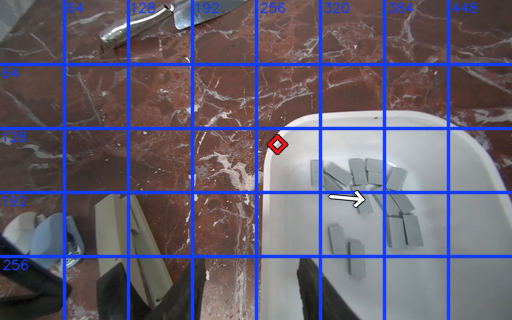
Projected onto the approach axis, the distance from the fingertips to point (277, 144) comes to 8.5 centimetres.
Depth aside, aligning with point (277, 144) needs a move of 2.6 centimetres to the right and 2.9 centimetres up.
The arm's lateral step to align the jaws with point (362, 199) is 11.9 centimetres to the right.
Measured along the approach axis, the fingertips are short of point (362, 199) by 8.7 centimetres.
